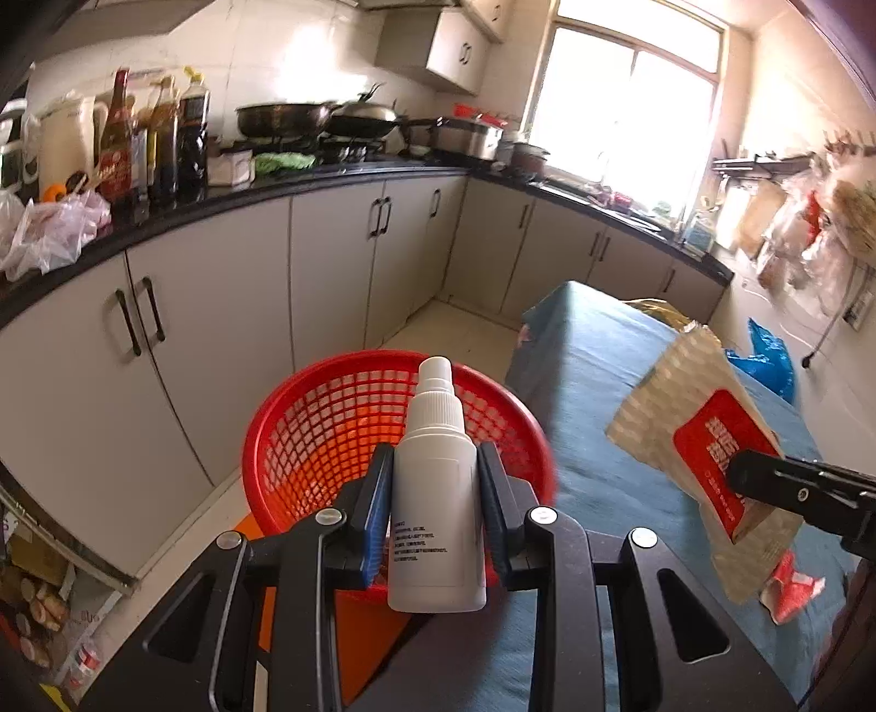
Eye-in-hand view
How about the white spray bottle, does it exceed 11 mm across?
yep

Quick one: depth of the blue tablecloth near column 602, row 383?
325 mm

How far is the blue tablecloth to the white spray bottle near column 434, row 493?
291 mm

